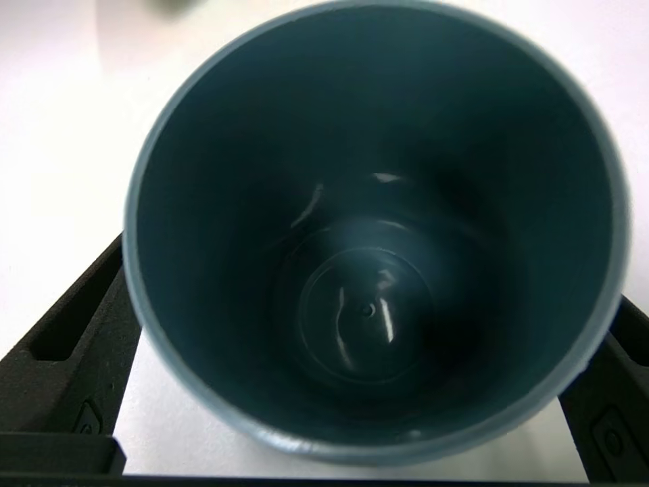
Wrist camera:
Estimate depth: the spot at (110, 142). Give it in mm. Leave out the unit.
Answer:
206
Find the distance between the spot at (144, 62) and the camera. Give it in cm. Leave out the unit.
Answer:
22
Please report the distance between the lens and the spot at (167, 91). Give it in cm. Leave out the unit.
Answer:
21
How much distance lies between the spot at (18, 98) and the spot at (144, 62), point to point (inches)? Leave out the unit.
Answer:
3
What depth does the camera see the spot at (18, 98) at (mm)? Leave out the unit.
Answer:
222
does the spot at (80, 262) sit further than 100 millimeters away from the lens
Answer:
Yes
